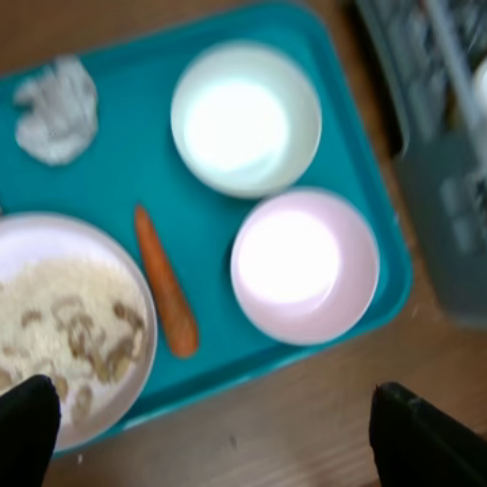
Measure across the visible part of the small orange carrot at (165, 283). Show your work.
True size ~ 13.1 cm
Endpoints: (139, 203), (189, 356)
Size in the image = sqrt((189 - 139)**2 + (356 - 203)**2) = 161 px
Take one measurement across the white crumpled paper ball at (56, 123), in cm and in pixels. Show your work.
True size ~ 7.8 cm
Endpoints: (54, 60), (58, 164)
Size in the image = sqrt((58 - 54)**2 + (164 - 60)**2) = 104 px
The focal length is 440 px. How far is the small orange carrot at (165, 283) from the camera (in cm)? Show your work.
Depth = focal length * true size / size in the image = 440 * 13.1 / 161 = 35.8 cm
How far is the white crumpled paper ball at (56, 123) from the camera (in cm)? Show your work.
Depth = focal length * true size / size in the image = 440 * 7.8 / 104 = 33.0 cm
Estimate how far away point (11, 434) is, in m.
0.07
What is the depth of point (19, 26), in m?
0.38
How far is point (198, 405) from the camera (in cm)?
37.8
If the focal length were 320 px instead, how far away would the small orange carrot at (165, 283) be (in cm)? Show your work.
Depth = focal length * true size / size in the image = 320 * 13.1 / 161 = 26.0 cm
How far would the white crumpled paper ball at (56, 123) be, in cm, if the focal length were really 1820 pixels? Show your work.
Depth = focal length * true size / size in the image = 1820 * 7.8 / 104 = 136.5 cm
